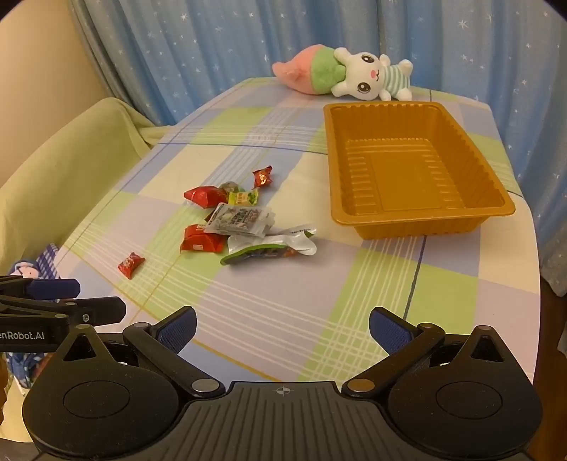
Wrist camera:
Input: From the camera, how far is the spot at [275, 220]?
Output: 35 centimetres
Input: what is distance of the tabletop at [284, 301] to the camera
Output: 28 centimetres
Input: depth from camera for the spot at [85, 114]
Output: 98 centimetres
Input: Could you work out the distance between the tabletop at [284, 301] and the spot at [277, 251]?
Output: 6 centimetres
Input: The spot at [275, 220] from the spot at [93, 226], distance?
Output: 40 centimetres
Input: I'm trying to tell which is farther from the camera, the spot at [93, 226] or the spot at [450, 127].
Output: the spot at [93, 226]
Input: how far away is the spot at [286, 228] from the camera in this shot
Output: 34 centimetres
